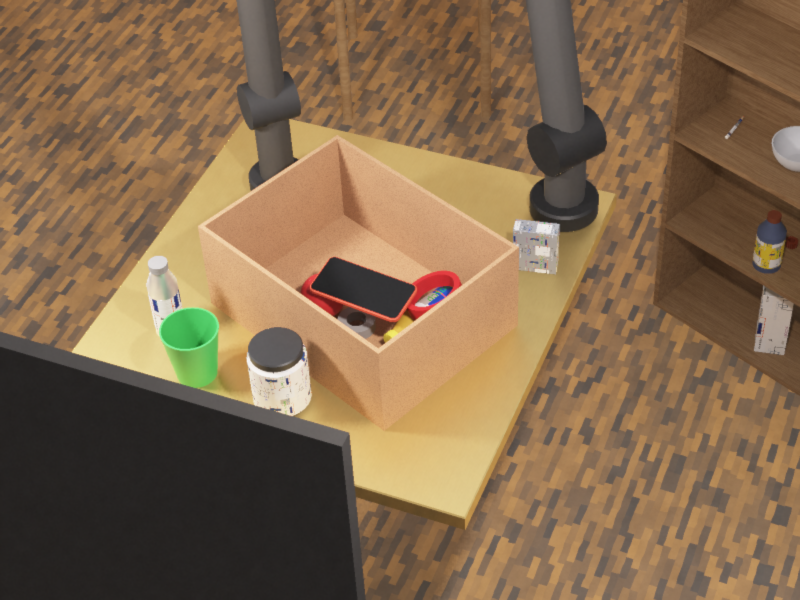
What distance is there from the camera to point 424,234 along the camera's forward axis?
2609 mm

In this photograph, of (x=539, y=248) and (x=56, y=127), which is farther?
(x=56, y=127)

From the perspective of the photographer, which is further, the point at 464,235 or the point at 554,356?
the point at 554,356

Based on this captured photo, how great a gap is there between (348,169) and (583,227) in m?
0.41

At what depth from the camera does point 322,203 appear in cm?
270.3

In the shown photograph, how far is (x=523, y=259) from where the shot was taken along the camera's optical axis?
8.641ft

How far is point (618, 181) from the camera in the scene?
4.22 metres

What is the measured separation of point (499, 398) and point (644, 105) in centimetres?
216.5

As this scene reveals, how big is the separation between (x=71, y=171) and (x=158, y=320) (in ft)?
6.24

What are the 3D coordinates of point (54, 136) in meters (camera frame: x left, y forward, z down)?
(0.953, 4.453, -0.451)

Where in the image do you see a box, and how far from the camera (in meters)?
[537,245], 2.605 meters

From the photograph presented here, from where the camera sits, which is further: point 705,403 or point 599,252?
point 599,252

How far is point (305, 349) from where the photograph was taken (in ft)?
7.91

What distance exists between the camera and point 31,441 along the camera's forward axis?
6.200ft

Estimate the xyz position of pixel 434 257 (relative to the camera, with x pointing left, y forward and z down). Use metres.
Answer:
(-0.056, 2.624, -0.069)

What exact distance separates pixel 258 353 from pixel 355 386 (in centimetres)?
15.3

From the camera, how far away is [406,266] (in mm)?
2667

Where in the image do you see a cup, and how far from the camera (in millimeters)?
[192, 345], 2524 millimeters

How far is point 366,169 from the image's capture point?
2.63 metres
